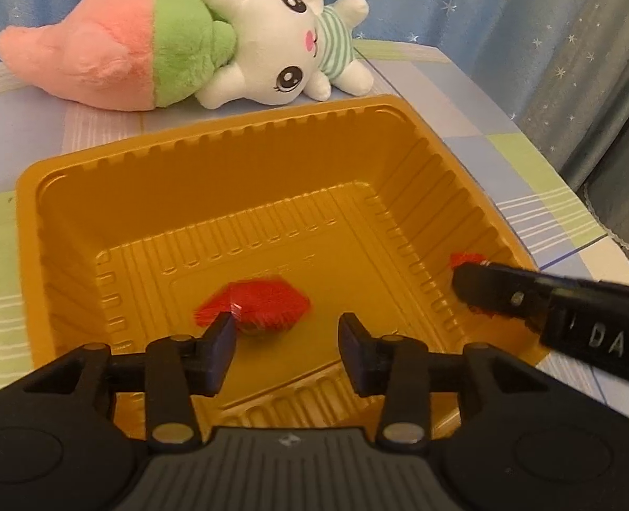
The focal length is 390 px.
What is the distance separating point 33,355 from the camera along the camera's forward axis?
13.2cm

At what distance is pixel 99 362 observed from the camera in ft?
0.275

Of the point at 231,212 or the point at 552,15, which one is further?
the point at 552,15

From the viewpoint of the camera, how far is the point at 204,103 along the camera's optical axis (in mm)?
326

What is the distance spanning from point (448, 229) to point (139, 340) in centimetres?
21.4

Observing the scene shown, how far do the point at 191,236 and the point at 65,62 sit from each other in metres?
0.162

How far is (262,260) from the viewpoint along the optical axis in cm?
25.9

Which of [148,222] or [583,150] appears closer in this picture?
[148,222]

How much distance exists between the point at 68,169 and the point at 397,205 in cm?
23.1

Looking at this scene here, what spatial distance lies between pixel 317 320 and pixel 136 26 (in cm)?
25.2

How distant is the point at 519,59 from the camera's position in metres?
0.696

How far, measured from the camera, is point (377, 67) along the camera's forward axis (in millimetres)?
471

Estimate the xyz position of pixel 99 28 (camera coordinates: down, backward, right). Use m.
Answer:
(-0.170, -0.228, -0.161)

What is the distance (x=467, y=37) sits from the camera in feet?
2.317

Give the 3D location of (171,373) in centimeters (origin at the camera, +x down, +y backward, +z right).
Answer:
(2.7, -8.2, -3.2)

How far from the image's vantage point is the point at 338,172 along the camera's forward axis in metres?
0.297

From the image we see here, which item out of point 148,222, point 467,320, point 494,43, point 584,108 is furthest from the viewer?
point 584,108
